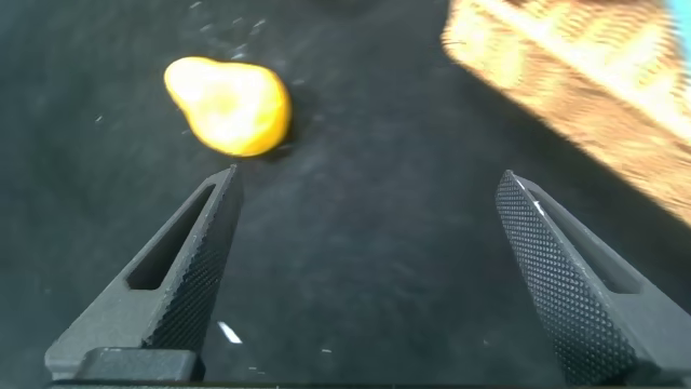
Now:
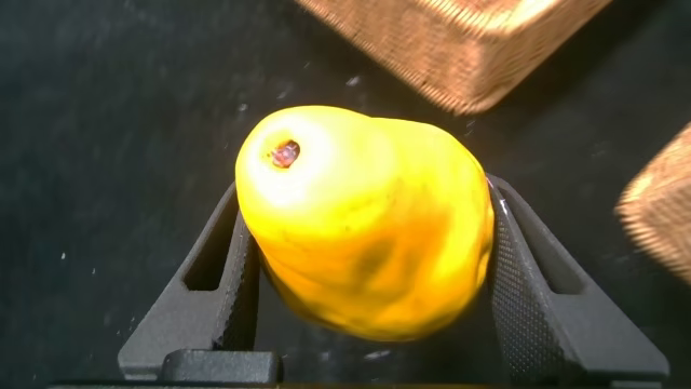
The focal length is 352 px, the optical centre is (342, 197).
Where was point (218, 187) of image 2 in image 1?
hidden
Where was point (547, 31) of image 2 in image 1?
out of view
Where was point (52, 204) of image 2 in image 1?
[85, 90]
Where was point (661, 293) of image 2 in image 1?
[462, 87]
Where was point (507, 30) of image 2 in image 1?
out of view
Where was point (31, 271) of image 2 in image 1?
[83, 131]
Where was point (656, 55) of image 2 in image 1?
out of view
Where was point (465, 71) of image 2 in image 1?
out of view
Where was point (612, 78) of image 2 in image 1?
out of view
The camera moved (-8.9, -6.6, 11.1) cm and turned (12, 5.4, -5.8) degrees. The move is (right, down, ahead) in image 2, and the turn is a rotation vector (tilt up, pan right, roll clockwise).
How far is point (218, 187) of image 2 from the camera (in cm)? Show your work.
Match in image 1: hidden, so can't triangulate
Estimated depth ≈ 22.1 cm
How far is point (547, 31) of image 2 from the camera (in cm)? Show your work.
Match in image 1: out of view, so can't triangulate
Estimated depth ≈ 20.9 cm
